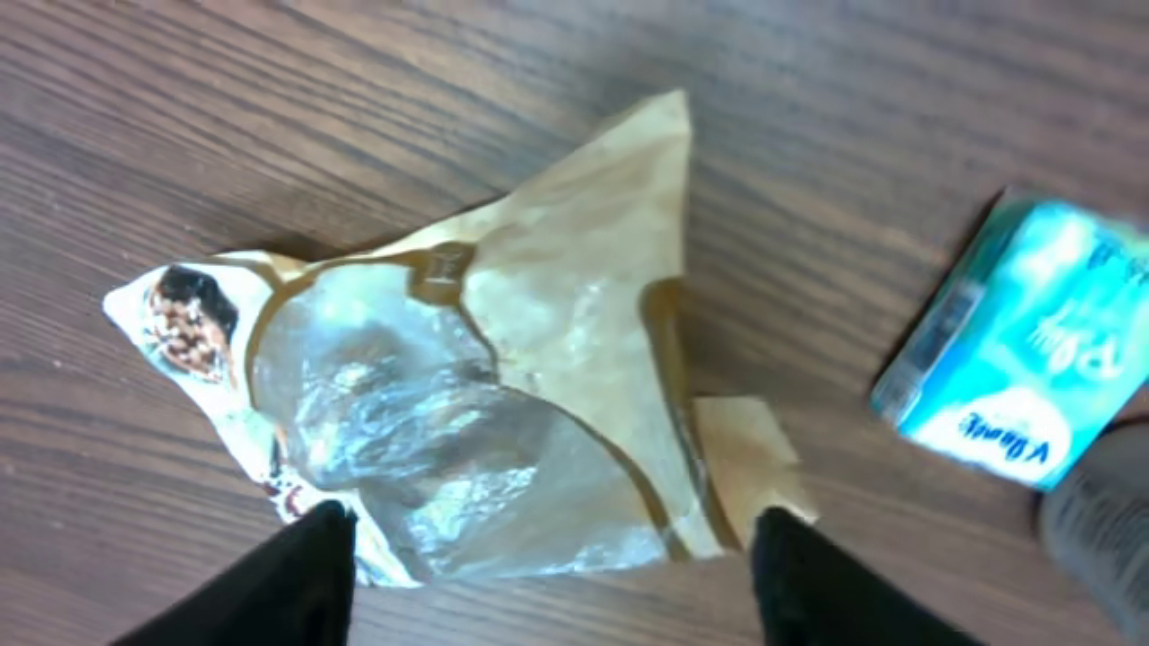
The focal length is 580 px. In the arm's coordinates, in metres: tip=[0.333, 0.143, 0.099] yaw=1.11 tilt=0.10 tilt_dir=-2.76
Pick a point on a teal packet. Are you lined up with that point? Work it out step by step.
Teal packet: pixel (1024, 350)
Going straight down, the gripper lands at: (594, 313)
Offset right in the image ≈ 0.116 m
Offset up in the image ≈ 0.004 m
Image right, in the arm's axes = (cos(yaw), sin(yaw)) = (cos(1.11), sin(1.11)) = (0.445, 0.896)
Image up, in the arm's axes = (-sin(yaw), cos(yaw)) = (-0.896, 0.445)
Move = offset right * image right + offset up * image up = 0.116 * (0.445, 0.896) + 0.004 * (-0.896, 0.445) = (0.048, 0.106) m
Goal = tip + move = (0.333, 0.143) + (0.048, 0.106) = (0.381, 0.249) m
Length of the move = sqrt(0.048^2 + 0.106^2) = 0.116 m
Lined up (within 0.02 m)? 0.116 >= 0.02, so no
